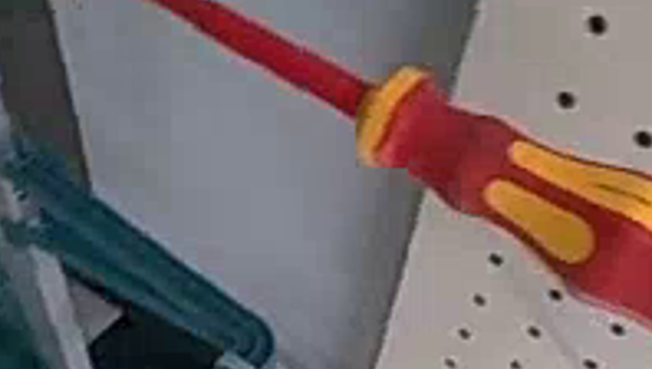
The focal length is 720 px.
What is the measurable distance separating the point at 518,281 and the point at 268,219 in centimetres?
18.2

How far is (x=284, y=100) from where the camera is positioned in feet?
1.204

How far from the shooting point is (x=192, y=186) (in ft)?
1.526

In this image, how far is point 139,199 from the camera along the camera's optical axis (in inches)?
20.36

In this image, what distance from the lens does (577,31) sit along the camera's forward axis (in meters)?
0.219

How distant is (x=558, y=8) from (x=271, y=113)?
187 mm

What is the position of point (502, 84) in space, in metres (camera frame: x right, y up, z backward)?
(0.062, 0.035, -0.247)

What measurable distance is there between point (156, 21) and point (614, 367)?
284mm

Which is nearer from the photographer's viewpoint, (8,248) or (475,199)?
(475,199)

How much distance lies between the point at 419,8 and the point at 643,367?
0.571 feet

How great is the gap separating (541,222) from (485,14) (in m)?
0.107

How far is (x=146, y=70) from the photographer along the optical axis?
0.424 meters

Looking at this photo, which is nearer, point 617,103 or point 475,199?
point 475,199

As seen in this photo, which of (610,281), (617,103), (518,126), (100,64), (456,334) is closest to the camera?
(610,281)

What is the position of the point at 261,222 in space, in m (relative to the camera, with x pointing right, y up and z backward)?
(-0.037, -0.024, -0.442)

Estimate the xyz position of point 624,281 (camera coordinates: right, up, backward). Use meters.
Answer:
(0.063, -0.020, -0.143)

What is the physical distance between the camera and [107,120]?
0.481m

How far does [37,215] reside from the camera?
27.1 cm

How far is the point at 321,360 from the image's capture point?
0.502 meters

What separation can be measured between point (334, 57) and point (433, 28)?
5.7 centimetres

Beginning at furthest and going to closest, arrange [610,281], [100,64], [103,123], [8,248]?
[103,123]
[100,64]
[8,248]
[610,281]

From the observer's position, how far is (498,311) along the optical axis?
31.5 cm

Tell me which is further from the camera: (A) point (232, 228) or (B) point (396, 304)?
(A) point (232, 228)
